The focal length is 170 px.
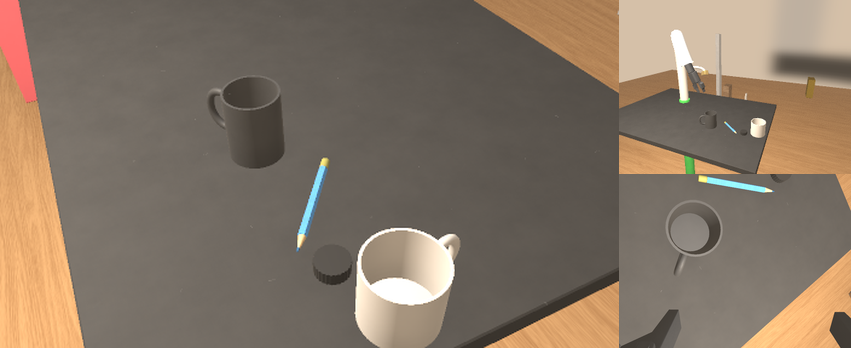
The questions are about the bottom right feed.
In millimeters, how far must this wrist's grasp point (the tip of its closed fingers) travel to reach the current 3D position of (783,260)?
301

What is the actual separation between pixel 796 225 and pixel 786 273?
106 millimetres

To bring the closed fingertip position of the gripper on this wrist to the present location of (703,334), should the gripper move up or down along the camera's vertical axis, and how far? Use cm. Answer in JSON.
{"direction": "down", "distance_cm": 11.0}

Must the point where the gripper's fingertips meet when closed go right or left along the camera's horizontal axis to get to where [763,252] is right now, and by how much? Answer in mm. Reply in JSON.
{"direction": "right", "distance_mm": 47}

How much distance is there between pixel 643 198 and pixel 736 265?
0.646 feet

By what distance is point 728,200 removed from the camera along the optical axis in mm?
327

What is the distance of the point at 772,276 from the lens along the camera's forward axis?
37.3 centimetres

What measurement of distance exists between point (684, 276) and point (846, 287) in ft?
5.59

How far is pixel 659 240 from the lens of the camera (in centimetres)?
29.7

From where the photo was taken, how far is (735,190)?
1.081ft

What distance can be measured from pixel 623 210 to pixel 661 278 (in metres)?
0.12

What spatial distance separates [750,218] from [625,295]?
262 mm

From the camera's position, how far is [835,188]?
0.40 metres

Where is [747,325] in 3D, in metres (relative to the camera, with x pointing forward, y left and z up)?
(0.366, -0.025, -0.135)

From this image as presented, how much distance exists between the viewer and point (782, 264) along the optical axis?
0.38 m

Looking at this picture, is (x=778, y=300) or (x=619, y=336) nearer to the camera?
(x=619, y=336)

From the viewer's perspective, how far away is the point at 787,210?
0.37 meters

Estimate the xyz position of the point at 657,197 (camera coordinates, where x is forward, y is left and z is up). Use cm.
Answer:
(28.9, 12.9, 10.6)

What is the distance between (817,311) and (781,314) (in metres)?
0.35

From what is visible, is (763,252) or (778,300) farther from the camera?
(778,300)

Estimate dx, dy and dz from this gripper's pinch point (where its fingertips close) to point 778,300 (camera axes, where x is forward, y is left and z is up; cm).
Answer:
(29.0, -8.4, -5.4)

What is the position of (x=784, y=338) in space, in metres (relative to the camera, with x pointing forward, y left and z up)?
(1.432, -0.409, -0.631)

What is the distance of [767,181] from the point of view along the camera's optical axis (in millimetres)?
348

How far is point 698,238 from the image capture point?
1.025 feet
